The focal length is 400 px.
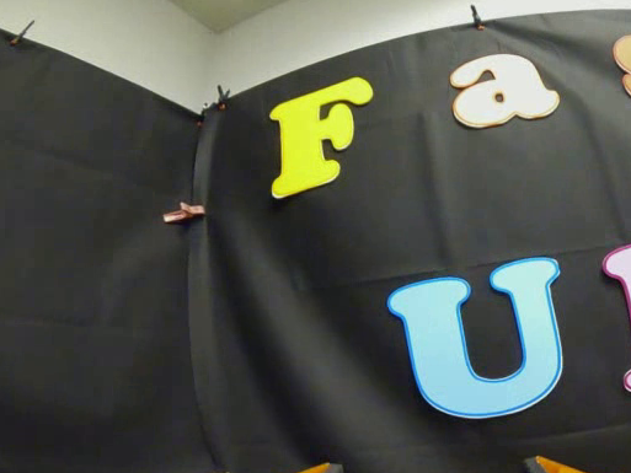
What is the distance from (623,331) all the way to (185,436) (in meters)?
0.95

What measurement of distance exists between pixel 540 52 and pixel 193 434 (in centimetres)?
130.5

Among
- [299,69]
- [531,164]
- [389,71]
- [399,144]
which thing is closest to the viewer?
[531,164]

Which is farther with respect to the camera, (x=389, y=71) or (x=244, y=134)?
(x=244, y=134)

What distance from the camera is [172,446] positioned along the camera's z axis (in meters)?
0.72

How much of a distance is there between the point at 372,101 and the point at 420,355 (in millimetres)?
672

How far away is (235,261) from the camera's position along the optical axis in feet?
3.07

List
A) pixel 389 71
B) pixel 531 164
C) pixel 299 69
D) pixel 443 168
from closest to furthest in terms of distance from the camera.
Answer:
pixel 531 164 → pixel 443 168 → pixel 389 71 → pixel 299 69

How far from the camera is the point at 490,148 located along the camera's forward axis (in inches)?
29.03

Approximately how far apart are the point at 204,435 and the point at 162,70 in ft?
4.44

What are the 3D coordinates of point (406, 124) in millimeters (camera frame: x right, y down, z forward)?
(191, -292, 845)

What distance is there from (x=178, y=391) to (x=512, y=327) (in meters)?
0.74

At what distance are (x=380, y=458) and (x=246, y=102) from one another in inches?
43.69

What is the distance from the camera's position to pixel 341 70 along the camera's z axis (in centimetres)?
98.9

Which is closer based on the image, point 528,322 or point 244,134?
point 528,322

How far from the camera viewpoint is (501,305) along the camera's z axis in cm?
64.0

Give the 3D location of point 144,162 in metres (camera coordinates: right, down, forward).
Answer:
(-0.460, -0.225, 0.956)

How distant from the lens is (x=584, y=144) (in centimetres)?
63.6

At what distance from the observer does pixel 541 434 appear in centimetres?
52.5

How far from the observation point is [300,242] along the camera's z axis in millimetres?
874

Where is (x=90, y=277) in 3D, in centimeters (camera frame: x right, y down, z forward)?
(-49.1, 7.5, 74.1)

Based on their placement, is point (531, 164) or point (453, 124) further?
point (453, 124)

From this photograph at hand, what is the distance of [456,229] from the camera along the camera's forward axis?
71.8cm
